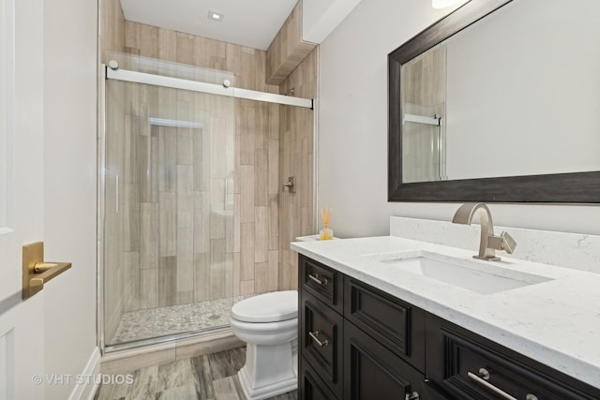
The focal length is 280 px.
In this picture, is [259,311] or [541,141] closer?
[541,141]

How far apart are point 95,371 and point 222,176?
54.7 inches

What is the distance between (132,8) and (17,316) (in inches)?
107

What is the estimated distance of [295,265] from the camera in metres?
2.77

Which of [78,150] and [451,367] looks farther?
[78,150]

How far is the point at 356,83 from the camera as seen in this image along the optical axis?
191 cm

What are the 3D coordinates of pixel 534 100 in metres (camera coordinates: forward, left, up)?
(0.98, -0.81, 0.34)

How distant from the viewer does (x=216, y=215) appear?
209 centimetres

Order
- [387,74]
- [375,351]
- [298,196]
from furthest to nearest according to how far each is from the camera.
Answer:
1. [298,196]
2. [387,74]
3. [375,351]

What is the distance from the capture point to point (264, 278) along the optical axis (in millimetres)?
3096

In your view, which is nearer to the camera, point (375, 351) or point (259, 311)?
point (375, 351)

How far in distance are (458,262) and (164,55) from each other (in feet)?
9.69

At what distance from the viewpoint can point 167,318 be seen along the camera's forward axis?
6.47ft

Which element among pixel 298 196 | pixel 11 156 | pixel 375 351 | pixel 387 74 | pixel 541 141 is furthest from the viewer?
pixel 298 196

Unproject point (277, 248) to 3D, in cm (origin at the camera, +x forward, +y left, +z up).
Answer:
(315, 24, -54)

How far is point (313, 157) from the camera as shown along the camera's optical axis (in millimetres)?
2457

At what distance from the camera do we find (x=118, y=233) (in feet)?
6.21

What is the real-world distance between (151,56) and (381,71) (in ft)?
7.11

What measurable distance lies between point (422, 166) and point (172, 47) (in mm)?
2590

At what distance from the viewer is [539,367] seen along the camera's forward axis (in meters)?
0.45

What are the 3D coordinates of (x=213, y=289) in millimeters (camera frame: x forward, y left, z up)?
(2088, 638, -662)

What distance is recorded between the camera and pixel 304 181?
8.57 feet

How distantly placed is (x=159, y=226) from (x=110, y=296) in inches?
21.0
